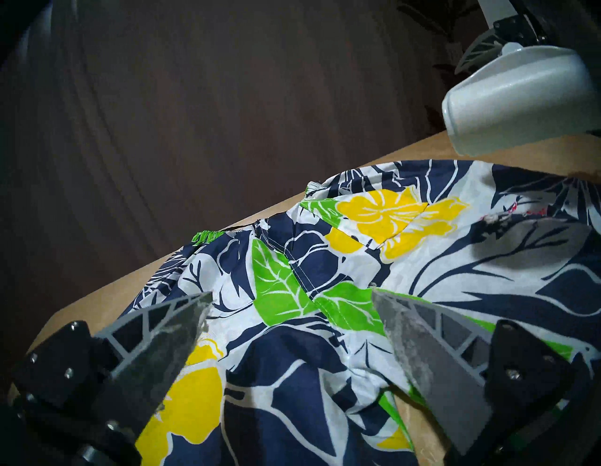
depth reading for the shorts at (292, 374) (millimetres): 100
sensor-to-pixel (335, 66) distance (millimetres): 1037
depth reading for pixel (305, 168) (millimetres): 1161
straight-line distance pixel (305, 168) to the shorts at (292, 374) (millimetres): 1133
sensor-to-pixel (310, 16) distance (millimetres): 934
